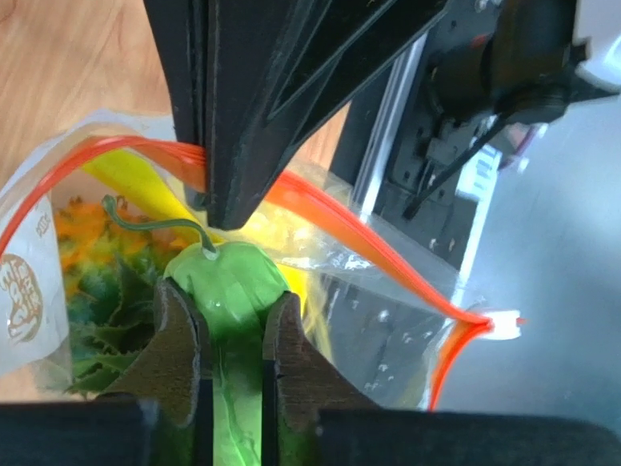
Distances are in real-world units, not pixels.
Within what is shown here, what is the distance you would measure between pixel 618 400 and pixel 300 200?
604 mm

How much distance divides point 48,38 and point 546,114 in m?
0.334

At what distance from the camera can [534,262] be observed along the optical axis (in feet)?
1.761

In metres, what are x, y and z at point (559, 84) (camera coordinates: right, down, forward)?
(0.158, -0.095, 0.355)

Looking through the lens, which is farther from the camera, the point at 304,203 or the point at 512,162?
the point at 512,162

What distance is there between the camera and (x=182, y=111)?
4.30 inches

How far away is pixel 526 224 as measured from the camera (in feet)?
1.738

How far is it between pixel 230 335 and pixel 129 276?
0.076m

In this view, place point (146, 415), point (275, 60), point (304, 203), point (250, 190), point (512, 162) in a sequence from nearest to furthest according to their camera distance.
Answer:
point (146, 415)
point (275, 60)
point (250, 190)
point (304, 203)
point (512, 162)

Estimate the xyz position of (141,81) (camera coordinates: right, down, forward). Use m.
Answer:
(-0.116, -0.104, 0.343)

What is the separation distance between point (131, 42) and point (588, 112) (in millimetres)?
466

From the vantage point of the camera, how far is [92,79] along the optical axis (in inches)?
12.87

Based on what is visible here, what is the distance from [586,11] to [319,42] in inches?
11.28

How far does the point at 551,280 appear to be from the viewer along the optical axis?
0.550m

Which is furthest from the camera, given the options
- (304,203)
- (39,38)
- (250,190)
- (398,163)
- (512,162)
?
(512,162)

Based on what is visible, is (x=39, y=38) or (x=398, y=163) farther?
(x=398, y=163)

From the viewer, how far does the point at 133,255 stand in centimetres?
16.5

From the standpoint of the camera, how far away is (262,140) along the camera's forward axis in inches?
4.28

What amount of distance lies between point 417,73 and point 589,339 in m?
0.345

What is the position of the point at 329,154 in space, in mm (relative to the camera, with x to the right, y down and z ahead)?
(13, -63, 421)

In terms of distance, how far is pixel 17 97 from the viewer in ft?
0.998

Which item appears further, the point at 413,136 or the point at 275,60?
the point at 413,136

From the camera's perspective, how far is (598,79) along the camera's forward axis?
1.116 ft
